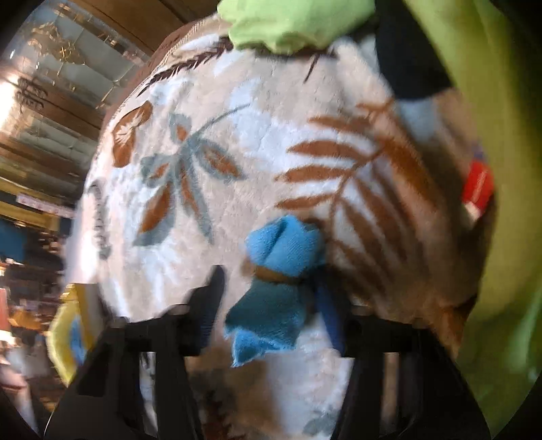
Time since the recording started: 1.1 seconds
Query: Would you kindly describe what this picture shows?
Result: A close view from a gripper shows its dark fingers over a cluttered, fabric-covered surface, with green cloth along the right side and a wooden floor at the upper left.
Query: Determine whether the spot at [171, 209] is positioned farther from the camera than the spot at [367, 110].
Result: Yes.
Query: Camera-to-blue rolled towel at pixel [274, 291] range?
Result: 9.7 centimeters.
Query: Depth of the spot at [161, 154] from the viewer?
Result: 20.0 centimeters.
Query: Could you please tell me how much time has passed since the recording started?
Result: 1.1 seconds
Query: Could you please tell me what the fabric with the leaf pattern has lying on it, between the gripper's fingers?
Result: A small light blue bundle of cloth with a brown band around its middle is lying on the leaf-patterned fabric.
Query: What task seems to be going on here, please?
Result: The gripper seems to be picking up or putting down a small item on a fabric-covered surface.
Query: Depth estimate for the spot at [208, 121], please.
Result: 17.8 centimeters.
